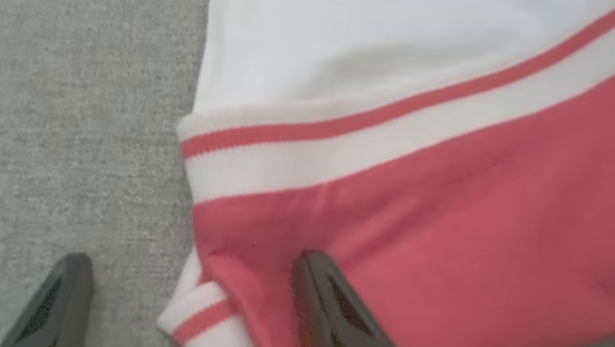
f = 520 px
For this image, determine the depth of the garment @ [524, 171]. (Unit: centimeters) I'd estimate 11.6 centimeters.
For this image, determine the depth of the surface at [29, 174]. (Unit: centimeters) I'd estimate 10.8 centimeters.
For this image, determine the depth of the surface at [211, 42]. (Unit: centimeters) I'd estimate 12.9 centimeters.
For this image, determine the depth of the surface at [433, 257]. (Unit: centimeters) I'd estimate 10.4 centimeters.
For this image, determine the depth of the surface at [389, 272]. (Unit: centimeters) I'd estimate 10.2 centimeters.
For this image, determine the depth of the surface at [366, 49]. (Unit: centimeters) I'd estimate 12.8 centimeters.
